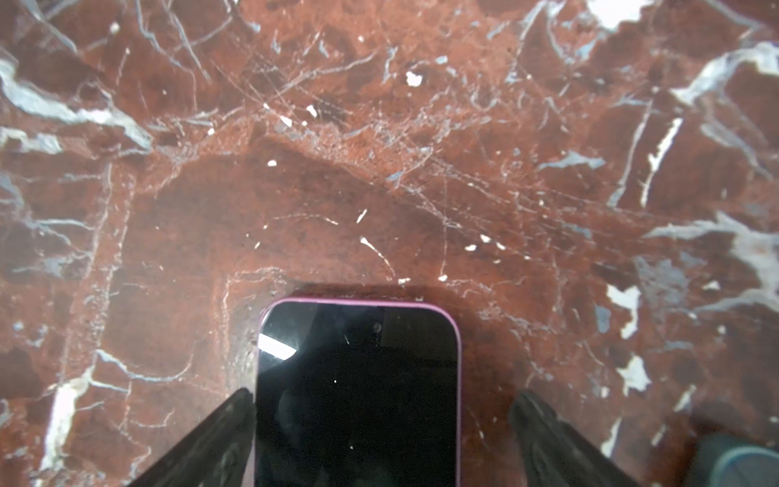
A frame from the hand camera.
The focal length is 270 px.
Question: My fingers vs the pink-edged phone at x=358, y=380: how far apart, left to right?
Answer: Left: 0.6 cm.

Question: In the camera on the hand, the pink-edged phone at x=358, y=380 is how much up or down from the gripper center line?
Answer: Up: 0.5 cm.

